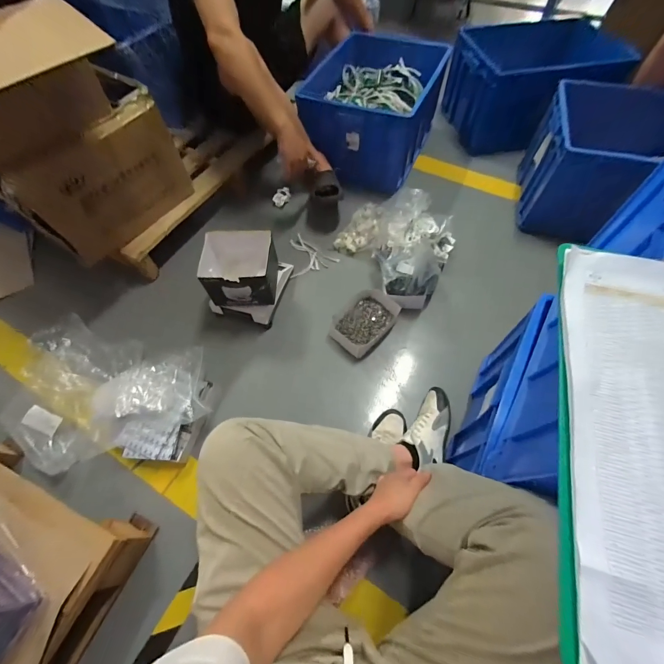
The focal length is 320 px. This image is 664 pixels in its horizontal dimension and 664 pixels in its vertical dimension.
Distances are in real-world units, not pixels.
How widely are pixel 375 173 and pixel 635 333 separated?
1.05 m

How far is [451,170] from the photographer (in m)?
1.25

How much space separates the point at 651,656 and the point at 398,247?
858mm

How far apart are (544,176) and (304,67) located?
3.293 ft

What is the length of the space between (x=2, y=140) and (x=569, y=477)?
100.1 centimetres

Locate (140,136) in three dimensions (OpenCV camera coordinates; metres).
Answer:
(-0.522, -0.533, 0.861)

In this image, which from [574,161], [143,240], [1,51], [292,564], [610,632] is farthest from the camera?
[143,240]

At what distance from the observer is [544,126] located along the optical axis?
107.7 cm

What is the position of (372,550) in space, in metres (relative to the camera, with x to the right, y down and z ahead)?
(0.085, 0.463, 0.669)

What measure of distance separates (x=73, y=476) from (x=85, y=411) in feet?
0.52

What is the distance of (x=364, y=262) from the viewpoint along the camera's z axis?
3.450 feet

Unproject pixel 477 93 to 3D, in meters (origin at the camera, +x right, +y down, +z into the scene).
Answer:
(0.546, -0.896, 1.186)

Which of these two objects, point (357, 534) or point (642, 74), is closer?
point (357, 534)

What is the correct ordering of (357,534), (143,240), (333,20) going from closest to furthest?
(357,534), (143,240), (333,20)

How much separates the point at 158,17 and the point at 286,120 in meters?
0.64

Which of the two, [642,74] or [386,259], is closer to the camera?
[386,259]

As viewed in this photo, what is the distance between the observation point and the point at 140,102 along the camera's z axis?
2.684ft

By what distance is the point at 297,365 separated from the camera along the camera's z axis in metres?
0.89

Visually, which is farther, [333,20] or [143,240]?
[333,20]

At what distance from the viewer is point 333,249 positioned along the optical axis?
3.512 feet

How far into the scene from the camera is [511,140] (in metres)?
1.23

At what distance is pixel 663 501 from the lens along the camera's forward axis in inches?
8.00

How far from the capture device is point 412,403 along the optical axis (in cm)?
85.5
